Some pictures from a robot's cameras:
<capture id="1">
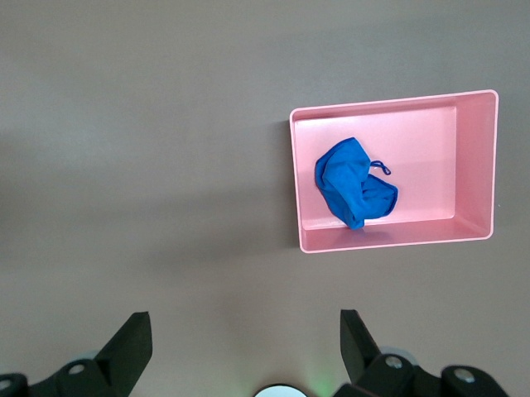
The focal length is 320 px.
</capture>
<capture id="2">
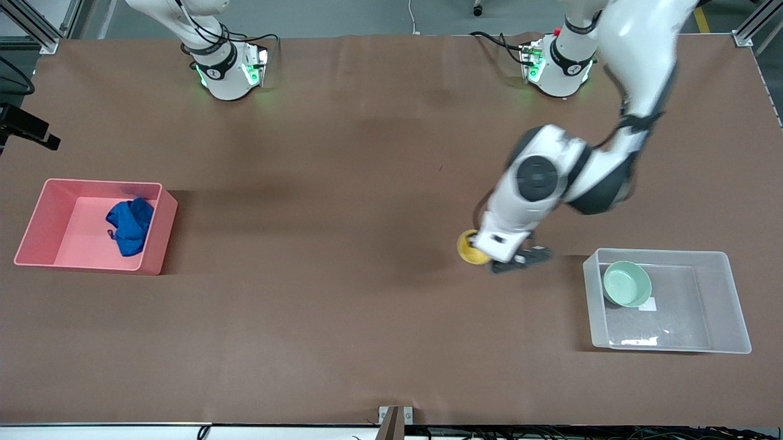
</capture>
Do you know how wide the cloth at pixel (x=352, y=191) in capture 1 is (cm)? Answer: 13.2
